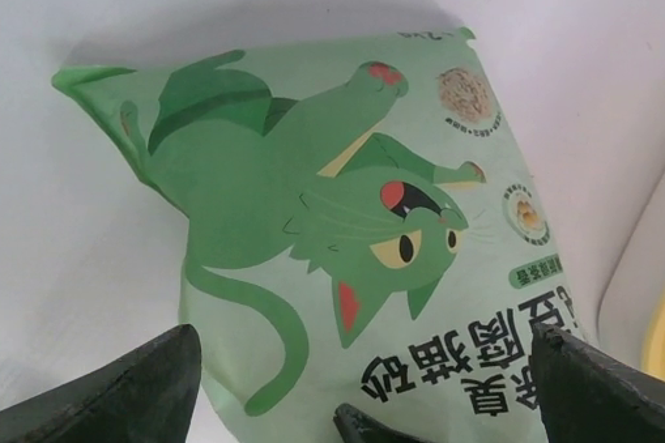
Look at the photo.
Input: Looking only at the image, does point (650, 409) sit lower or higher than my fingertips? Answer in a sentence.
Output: In the image, point (650, 409) appears lower than the fingertips.
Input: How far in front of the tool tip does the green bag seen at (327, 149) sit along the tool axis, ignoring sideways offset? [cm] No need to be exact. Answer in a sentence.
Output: Along the tool axis, the green bag seen at (327, 149) sits beyond the tool tip by 15 cm.
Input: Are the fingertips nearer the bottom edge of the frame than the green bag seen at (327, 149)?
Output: Yes.
